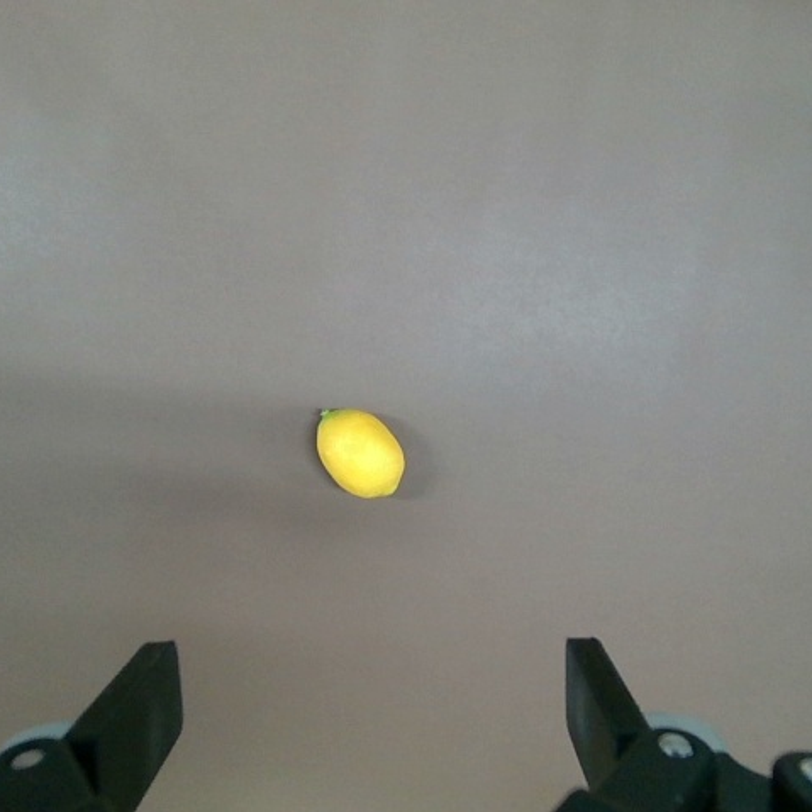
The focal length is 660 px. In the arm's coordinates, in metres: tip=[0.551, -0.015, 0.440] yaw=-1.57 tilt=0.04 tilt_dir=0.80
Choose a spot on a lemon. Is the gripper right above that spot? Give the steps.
Lemon: pixel (358, 450)
Spot straight below the gripper: (416, 433)
Gap right in the image: about -0.047 m
Gap up in the image: about -0.008 m
Image right, in the arm's axes = (cos(yaw), sin(yaw)) = (cos(-1.57), sin(-1.57)) = (0.001, -1.000)
Image up, in the arm's axes = (-sin(yaw), cos(yaw)) = (1.000, 0.001)
Move = gap right * image right + gap up * image up = -0.047 * (0.001, -1.000) + (-0.008) * (1.000, 0.001) = (-0.008, 0.047) m
Target = tip + move = (0.551, -0.015) + (-0.008, 0.047) = (0.543, 0.032) m
Distance to move = sqrt((-0.008)^2 + 0.047^2) = 0.048 m
Lined up (within 0.02 m)? 0.048 >= 0.02, so no
